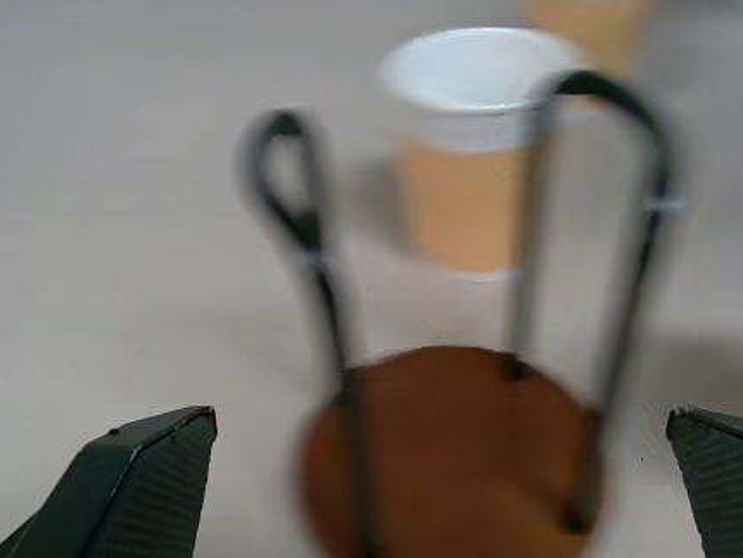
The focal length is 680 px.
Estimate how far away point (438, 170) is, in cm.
26.0
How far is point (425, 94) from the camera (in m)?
0.276
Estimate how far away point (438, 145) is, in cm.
25.1
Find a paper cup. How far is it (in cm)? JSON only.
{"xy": [463, 85], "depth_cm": 28.8}
